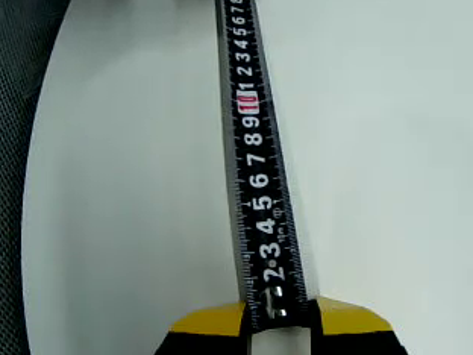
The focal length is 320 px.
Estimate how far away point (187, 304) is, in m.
0.13
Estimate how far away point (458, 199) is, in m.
0.14
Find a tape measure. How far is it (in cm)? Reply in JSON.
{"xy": [267, 252], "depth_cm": 12.2}
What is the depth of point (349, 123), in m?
0.16
